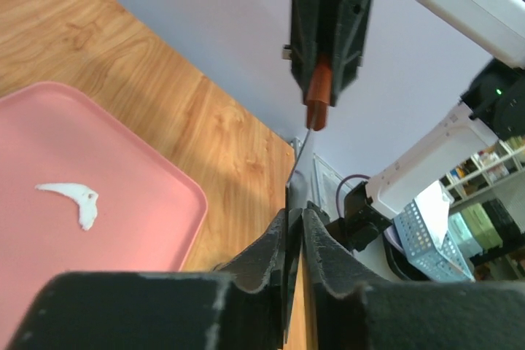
### The small dough scrap: how far in front of the fingers, along the direction the hand points? Tell me briefly.
I'd say 95 millimetres.

### How deep is the pink tray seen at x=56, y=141 relative to the fingertips, in the gripper's pointing direction? Tell me briefly.
Still 141 millimetres.

### The pink tray - right of the hand or not? (yes/no)
no

### Which direction and how far sideways to align the fingertips with the small dough scrap? Tell me briefly.
Just about 211 millimetres to the left.

